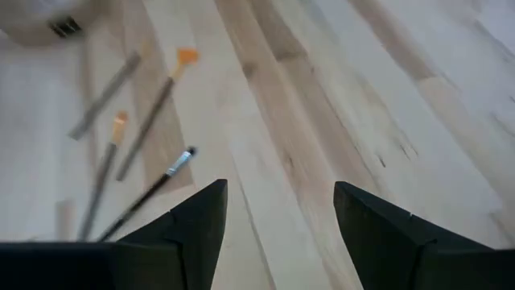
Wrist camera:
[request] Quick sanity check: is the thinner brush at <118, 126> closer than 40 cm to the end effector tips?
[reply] yes
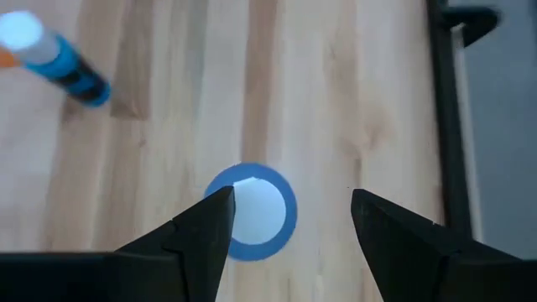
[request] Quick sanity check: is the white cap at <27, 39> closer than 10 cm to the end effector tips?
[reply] no
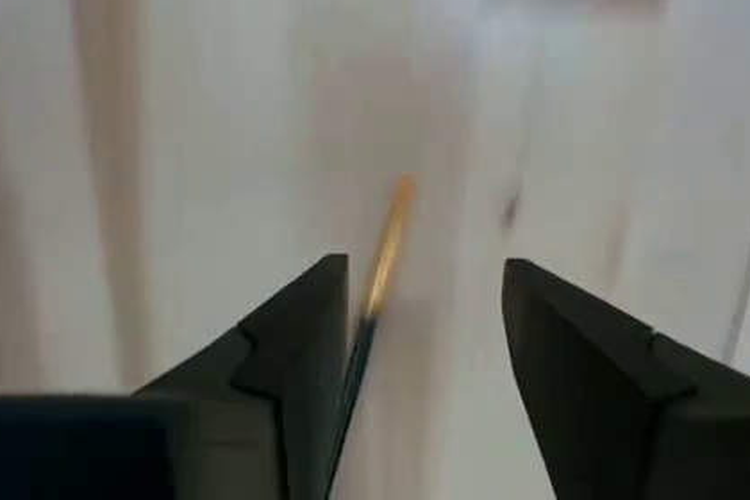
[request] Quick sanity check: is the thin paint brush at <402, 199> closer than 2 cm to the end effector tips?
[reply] no
